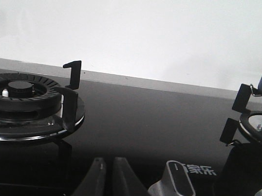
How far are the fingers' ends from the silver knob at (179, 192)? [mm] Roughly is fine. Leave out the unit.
80
